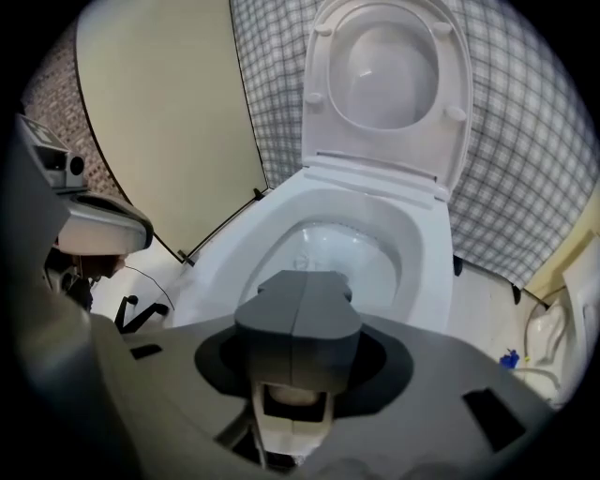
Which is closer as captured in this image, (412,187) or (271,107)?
(412,187)

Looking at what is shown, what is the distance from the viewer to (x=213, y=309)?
0.509 feet

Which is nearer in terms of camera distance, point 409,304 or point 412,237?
point 409,304

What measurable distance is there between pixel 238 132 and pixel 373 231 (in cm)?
102.0

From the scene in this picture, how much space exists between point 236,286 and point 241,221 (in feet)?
0.375

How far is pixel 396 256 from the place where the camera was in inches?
10.68

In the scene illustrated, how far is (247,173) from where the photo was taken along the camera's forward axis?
0.976 meters

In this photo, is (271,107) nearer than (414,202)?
No

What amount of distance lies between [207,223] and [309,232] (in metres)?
0.776

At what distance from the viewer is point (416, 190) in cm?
23.6

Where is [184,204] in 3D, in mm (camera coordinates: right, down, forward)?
(-663, -191, 669)

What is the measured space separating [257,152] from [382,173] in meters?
0.997

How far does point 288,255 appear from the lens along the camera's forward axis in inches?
14.02

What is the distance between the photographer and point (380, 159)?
0.895 ft

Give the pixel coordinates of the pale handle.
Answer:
(295, 399)

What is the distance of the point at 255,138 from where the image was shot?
0.893 m

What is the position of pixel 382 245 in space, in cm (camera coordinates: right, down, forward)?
(20.3, 1.7, 31.7)

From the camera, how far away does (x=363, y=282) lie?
0.348 m
